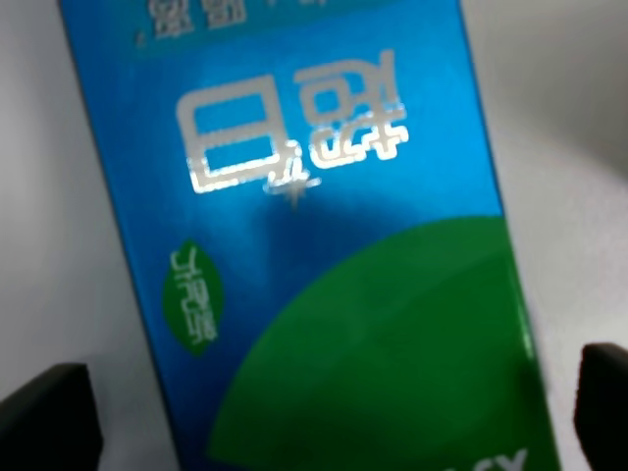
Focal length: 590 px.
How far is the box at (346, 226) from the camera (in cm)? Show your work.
Physical size ≈ 5.3 cm
Opposite edges: (133, 273), (498, 194)
Size in pixels = √((498 - 133)² + (273 - 194)²) = 373 px
Distance from the camera = focal length × physical size / size in pixels = 590 × 5.3 / 373 = 8.4 cm
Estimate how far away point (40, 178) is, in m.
0.12
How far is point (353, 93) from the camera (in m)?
0.09
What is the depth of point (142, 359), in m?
0.12
